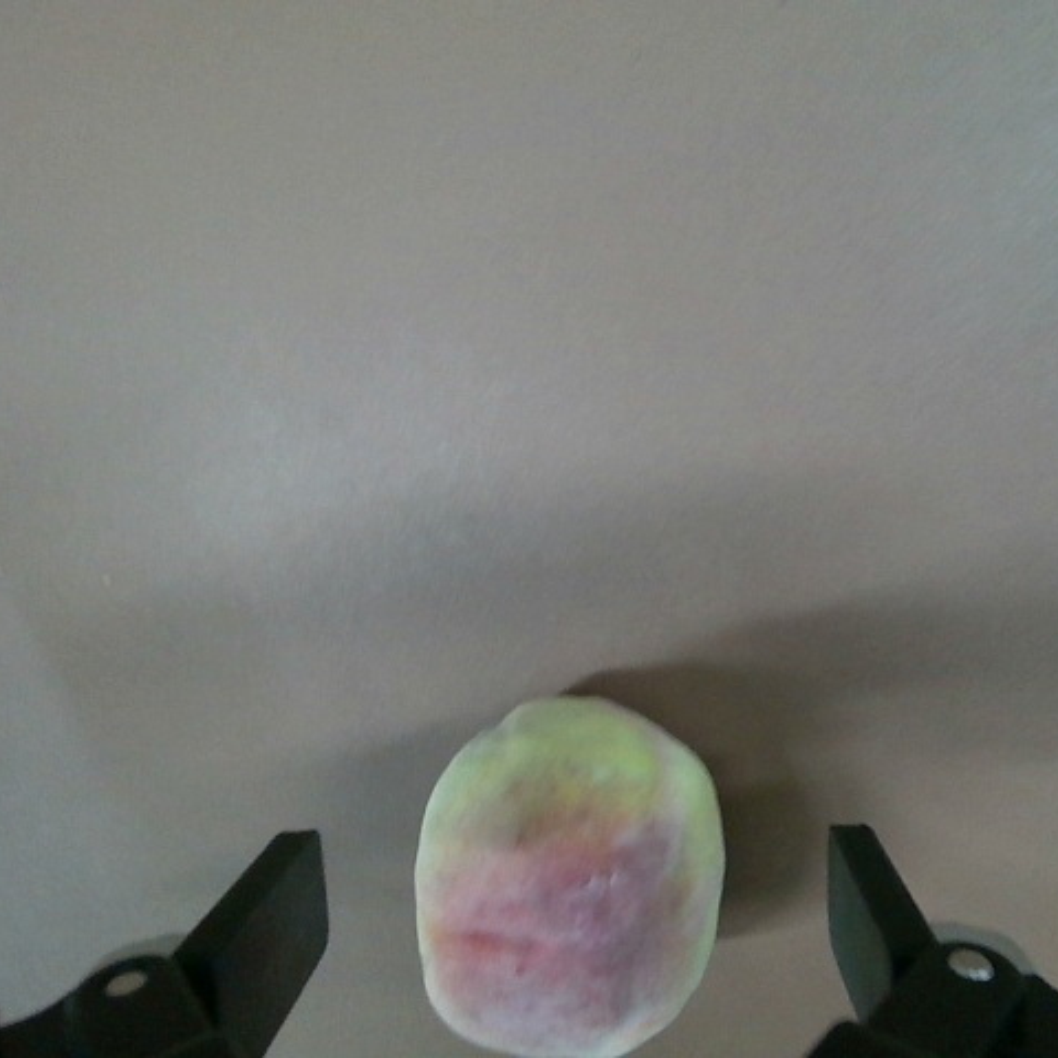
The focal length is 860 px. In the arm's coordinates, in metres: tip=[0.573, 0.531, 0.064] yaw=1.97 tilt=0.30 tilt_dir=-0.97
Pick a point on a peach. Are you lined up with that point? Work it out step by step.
Peach: pixel (571, 858)
Going straight down, the gripper lands at: (607, 798)
Error right in the picture ≈ -0.005 m
Error up in the picture ≈ -0.010 m
Picture right, in the arm's axes = (cos(yaw), sin(yaw)) = (cos(1.97), sin(1.97)) = (-0.389, 0.921)
Picture up, in the arm's axes = (-sin(yaw), cos(yaw)) = (-0.921, -0.389)
Move = error right × picture right + error up × picture up = -0.005 × (-0.389, 0.921) + (-0.010) × (-0.921, -0.389) = (0.011, -0.001) m
Goal = tip + move = (0.573, 0.531) + (0.011, -0.001) = (0.584, 0.530) m
Length of the move = √(0.011² + (-0.001)²) = 0.011 m
Lined up (within 0.02 m)? 0.011 < 0.02, so yes
